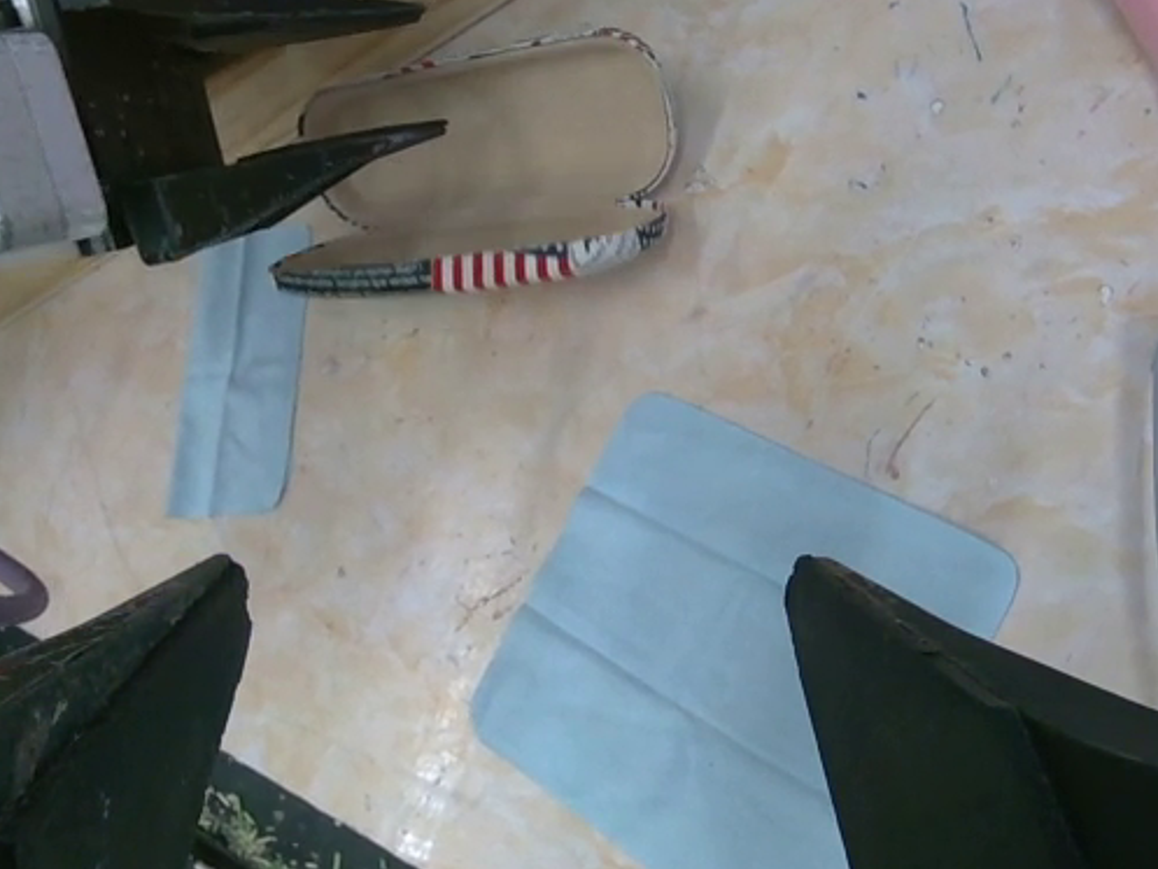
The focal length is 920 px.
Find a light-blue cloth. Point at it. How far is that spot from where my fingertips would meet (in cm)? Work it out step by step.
Where the fingertips would meet: pixel (524, 572), depth ≈ 14.9 cm
Light-blue cloth: pixel (637, 690), depth ≈ 30.0 cm
Forward = object depth - fingertip depth = 30.0 - 14.9 = 15.1 cm
Right of the fingertips ≈ 3.3 cm
Down from the fingertips ≈ 6.0 cm
Total distance = √(forward² + right² + down²) = √(15.1² + 3.3² + 6.0²) = 16.6 cm
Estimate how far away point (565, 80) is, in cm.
34.8
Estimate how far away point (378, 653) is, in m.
0.348
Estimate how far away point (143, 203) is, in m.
0.233
